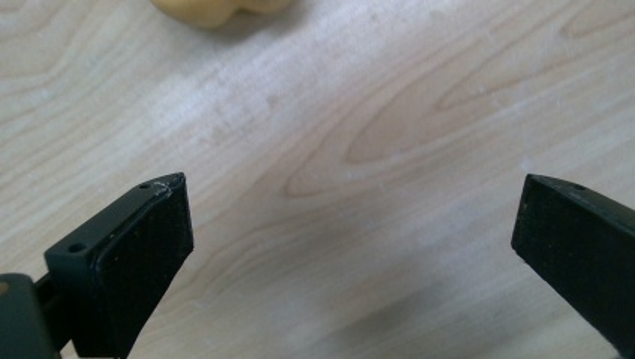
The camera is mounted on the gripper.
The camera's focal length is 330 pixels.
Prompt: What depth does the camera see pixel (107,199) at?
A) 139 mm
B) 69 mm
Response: A

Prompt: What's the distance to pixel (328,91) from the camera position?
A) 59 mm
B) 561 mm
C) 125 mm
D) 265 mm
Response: C

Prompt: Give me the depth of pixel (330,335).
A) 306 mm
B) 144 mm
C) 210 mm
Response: B

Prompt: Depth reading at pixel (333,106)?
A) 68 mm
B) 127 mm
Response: B

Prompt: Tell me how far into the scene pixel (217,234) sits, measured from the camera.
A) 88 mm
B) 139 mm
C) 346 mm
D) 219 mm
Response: B

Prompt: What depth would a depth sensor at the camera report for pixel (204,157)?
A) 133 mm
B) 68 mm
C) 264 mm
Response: A

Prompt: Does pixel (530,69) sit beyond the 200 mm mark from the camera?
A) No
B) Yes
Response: A

